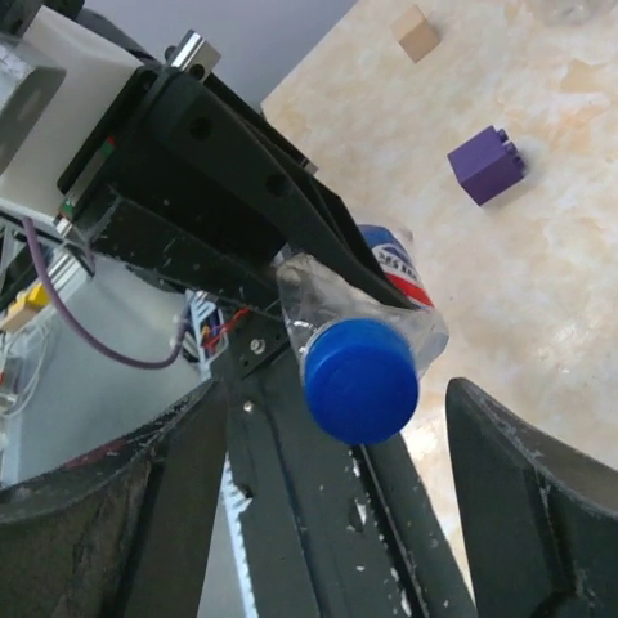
The purple cube at pixel (487,161) is roughly 4 centimetres across.
